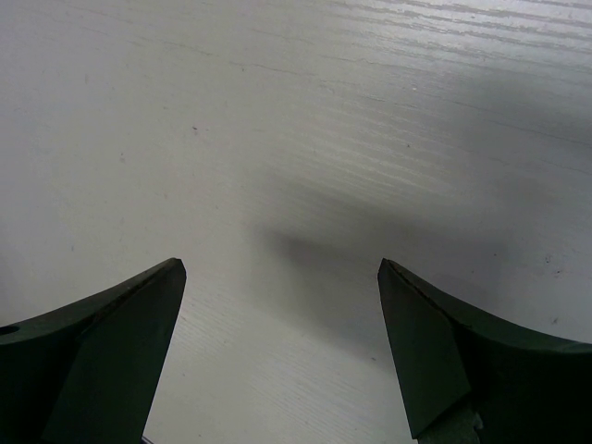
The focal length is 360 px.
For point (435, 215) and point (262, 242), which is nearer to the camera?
point (435, 215)

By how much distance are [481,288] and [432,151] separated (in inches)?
2.58

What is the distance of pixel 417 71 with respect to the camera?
14.3cm

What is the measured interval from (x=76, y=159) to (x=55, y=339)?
0.774 ft

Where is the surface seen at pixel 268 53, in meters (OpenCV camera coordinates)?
(-0.013, -0.081, 0.168)

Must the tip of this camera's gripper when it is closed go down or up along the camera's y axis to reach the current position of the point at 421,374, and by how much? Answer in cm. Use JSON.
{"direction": "down", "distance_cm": 2.5}

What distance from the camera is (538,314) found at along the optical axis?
154mm

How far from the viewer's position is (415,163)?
155 mm

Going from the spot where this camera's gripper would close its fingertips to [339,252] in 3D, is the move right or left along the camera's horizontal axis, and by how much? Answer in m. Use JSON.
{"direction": "right", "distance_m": 0.029}

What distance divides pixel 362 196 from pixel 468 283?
62mm

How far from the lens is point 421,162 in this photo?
154 millimetres

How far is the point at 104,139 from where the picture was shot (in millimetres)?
242

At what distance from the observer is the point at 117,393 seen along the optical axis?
0.311 feet

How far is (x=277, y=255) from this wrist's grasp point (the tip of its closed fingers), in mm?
60

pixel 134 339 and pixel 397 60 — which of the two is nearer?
pixel 134 339

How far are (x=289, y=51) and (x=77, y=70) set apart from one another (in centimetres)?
15.6

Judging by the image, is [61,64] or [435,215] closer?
[435,215]

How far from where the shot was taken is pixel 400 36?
0.463 ft

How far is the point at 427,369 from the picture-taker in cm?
9.7

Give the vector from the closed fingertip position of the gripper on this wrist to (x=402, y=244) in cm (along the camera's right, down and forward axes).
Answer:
(5.7, -0.8, 2.2)

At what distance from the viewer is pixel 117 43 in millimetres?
208

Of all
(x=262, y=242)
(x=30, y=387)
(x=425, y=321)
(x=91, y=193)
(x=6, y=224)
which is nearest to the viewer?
(x=30, y=387)

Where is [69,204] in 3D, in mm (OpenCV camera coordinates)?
(-182, -18, 289)

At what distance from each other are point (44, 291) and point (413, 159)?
384 mm

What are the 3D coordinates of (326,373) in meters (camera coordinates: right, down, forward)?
(0.019, 0.091, 0.225)

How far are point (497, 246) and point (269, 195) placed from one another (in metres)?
0.112

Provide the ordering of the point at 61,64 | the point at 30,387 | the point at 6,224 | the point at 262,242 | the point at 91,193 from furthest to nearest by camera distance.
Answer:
the point at 6,224 → the point at 91,193 → the point at 61,64 → the point at 262,242 → the point at 30,387
